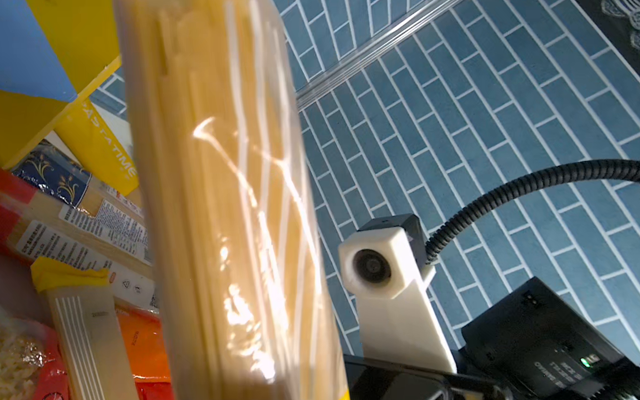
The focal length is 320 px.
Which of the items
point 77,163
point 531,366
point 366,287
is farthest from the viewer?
point 77,163

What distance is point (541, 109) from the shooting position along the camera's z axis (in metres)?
0.73

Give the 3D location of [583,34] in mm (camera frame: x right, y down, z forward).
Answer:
(468, -277, 745)

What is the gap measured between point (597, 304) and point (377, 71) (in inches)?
23.72

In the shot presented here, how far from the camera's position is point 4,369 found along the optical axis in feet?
0.57

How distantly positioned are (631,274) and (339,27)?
673 millimetres

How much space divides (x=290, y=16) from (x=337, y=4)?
0.10m

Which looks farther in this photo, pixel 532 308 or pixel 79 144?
pixel 79 144

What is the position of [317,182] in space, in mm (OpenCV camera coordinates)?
(-17, -35, 817)

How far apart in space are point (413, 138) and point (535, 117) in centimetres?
21.2

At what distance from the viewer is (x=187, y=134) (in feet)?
0.22

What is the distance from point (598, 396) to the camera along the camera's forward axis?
0.18 metres

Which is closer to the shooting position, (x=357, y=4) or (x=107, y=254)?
(x=107, y=254)

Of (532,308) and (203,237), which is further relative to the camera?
(532,308)

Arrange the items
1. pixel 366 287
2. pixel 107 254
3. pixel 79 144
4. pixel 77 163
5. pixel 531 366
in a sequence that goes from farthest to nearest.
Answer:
pixel 79 144, pixel 77 163, pixel 107 254, pixel 531 366, pixel 366 287

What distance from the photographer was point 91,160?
1.343ft

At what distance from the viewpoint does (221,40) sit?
70mm

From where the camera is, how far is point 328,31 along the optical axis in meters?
0.73

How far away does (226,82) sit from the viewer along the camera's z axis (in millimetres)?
71

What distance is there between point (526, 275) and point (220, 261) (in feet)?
2.44

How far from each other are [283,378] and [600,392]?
0.19 metres

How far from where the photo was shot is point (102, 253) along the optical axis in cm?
32.2

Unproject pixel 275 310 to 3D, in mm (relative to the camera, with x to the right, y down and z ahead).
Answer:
(-12, 27, 79)
